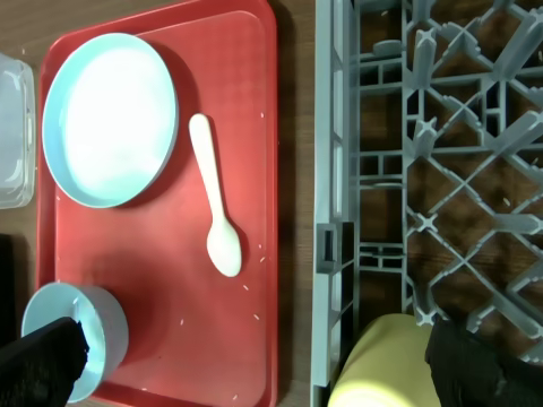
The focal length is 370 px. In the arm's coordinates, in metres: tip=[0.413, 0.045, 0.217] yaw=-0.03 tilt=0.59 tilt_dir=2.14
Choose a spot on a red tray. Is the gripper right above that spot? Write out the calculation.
Red tray: at (128, 249)
Going straight down, the gripper lands at: (334, 271)
Offset right in the image: about -0.234 m
Offset up in the image: about -0.001 m
Image right, in the arm's axes = (cos(yaw), sin(yaw)) = (cos(-0.03), sin(-0.03)) = (1.000, -0.030)
Image up, in the arm's axes = (-sin(yaw), cos(yaw)) = (0.030, 1.000)
Move = offset right * image right + offset up * image up = -0.234 * (1.000, -0.030) + (-0.001) * (0.030, 1.000) = (-0.234, 0.006) m
New position = tip + move = (0.413, 0.045) + (-0.234, 0.006) = (0.179, 0.051) m
Distance to move = sqrt((-0.234)^2 + 0.006^2) = 0.234 m
Lined up (within 0.02 m)? 0.234 >= 0.02, so no
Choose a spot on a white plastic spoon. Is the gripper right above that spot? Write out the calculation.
White plastic spoon: at (224, 242)
Going straight down, the gripper lands at: (334, 271)
Offset right in the image: about -0.115 m
Offset up in the image: about 0.010 m
Image right, in the arm's axes = (cos(yaw), sin(yaw)) = (cos(-0.03), sin(-0.03)) = (1.000, -0.030)
Image up, in the arm's axes = (-sin(yaw), cos(yaw)) = (0.030, 1.000)
Move = offset right * image right + offset up * image up = -0.115 * (1.000, -0.030) + 0.010 * (0.030, 1.000) = (-0.115, 0.013) m
New position = tip + move = (0.413, 0.045) + (-0.115, 0.013) = (0.298, 0.058) m
Distance to move = sqrt((-0.115)^2 + 0.013^2) = 0.116 m
Lined up (within 0.02 m)? 0.116 >= 0.02, so no
